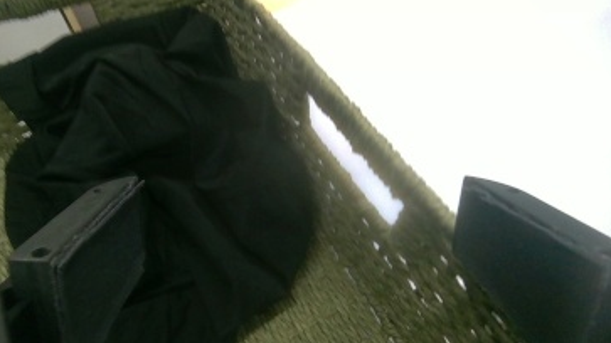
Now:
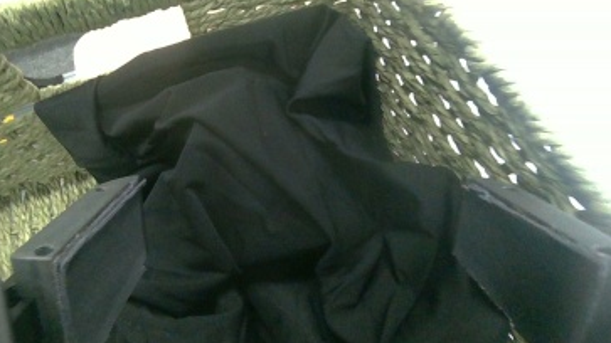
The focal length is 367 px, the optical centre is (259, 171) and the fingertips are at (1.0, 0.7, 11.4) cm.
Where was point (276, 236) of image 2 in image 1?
[155, 128]
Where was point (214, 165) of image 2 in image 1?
[114, 88]
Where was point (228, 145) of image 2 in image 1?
[122, 76]
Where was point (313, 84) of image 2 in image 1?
[180, 44]
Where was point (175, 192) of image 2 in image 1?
[88, 106]
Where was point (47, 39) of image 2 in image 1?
out of view
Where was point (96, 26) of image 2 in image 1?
[32, 13]
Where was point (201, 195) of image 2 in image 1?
[106, 106]
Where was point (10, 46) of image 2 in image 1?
out of view
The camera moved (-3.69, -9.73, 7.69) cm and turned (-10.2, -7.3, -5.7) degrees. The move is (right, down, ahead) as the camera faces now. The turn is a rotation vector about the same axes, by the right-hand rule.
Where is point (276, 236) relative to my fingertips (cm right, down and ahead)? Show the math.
Match in image 1: (155, 128)
Lens distortion: small
Without the rotation = (155, 128) rotated by (10.2, 7.3, 5.7) degrees = (209, 54)
Parallax in y = 54 − 236 = -182 px
Pixels from centre = 54 − 171 = -117 px
Depth = (focal length × move down − pixels from centre × move ahead) ÷ parallax = (367 × (-9.73) − (-117) × 7.69) ÷ (-182) = (-3570.91 − (-899.73)) ÷ (-182) = -2671.18 ÷ (-182) = 14.7 cm
Right of the camera = (x − centre x) × depth ÷ focal length = (276 − 259) × 14.7 ÷ 367 = 0.7 cm
Down from the camera = (y − centre y) × depth ÷ focal length = (236 − 171) × 14.7 ÷ 367 = 2.6 cm
From the fingertips = (right, down, depth) − fingertips = (0.7, 2.6, 14.7) − (1.0, 0.7, 11.4) = (-0.3, 1.9, 3.3) cm
Between the fingers? no
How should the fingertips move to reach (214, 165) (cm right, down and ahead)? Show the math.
Match in image 1: (114, 88)
Lens distortion: small
Without the rotation = (114, 88) rotated by (10.2, 7.3, 5.7) degrees = (171, 8)
Parallax in y = 8 − 165 = -157 px
Pixels from centre = 8 − 171 = -163 px
Depth = (focal length × move down − pixels from centre × move ahead) ÷ parallax = (367 × (-9.73) − (-163) × 7.69) ÷ (-157) = (-3570.91 − (-1253.47)) ÷ (-157) = -2317.44 ÷ (-157) = 14.8 cm
Right of the camera = (x − centre x) × depth ÷ focal length = (214 − 259) × 14.8 ÷ 367 = -1.8 cm
Down from the camera = (y − centre y) × depth ÷ focal length = (165 − 171) × 14.8 ÷ 367 = -0.2 cm
From the fingertips = (right, down, depth) − fingertips = (-1.8, -0.2, 14.8) − (1.0, 0.7, 11.4) = (-2.8, -0.9, 3.4) cm
Between the fingers? no
